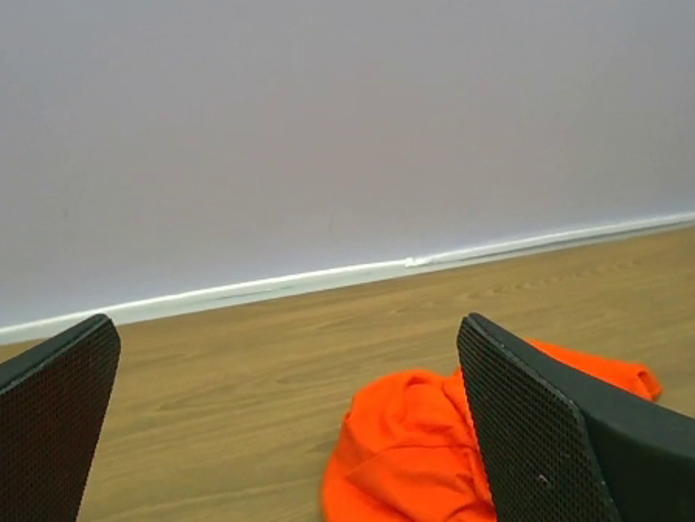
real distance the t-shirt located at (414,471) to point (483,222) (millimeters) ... 434
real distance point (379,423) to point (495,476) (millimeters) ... 390
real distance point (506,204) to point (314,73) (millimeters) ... 327
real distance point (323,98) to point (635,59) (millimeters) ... 396
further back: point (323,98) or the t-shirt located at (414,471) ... point (323,98)
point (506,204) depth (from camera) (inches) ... 32.3
